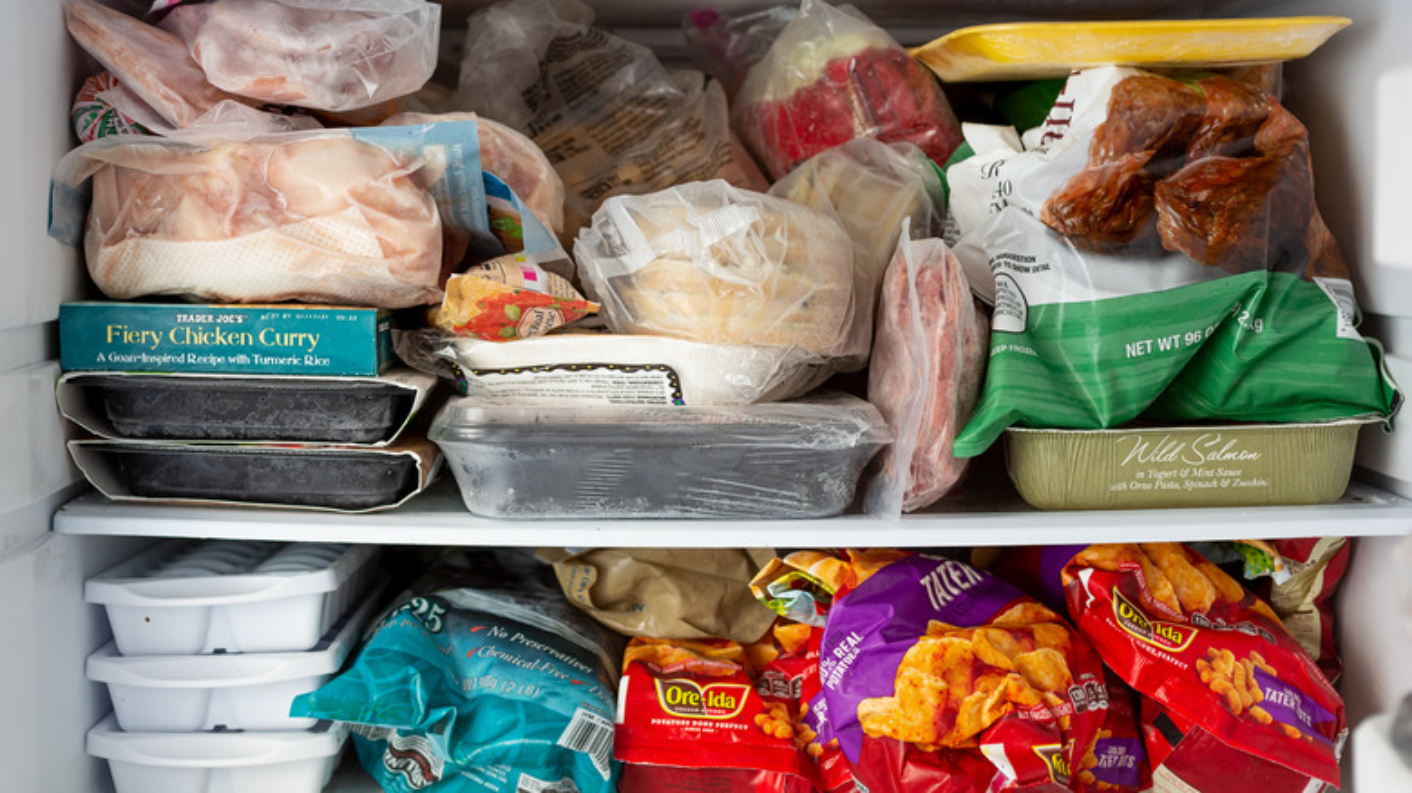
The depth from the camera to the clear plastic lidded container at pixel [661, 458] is 0.675 metres.
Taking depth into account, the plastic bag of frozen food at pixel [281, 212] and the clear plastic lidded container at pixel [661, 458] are 0.238 metres apart.
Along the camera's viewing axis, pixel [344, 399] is 0.680 metres out.
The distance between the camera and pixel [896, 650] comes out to 0.697 metres.
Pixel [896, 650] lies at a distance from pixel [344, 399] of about 0.333 metres.
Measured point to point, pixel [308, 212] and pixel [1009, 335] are 0.375 metres apart.
